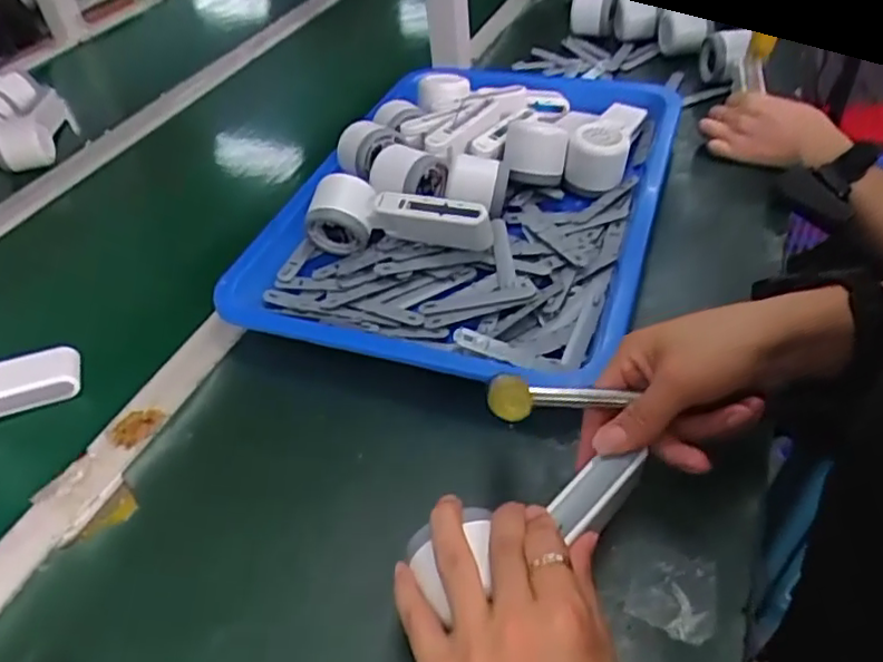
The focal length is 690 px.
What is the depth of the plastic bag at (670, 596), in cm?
38.8
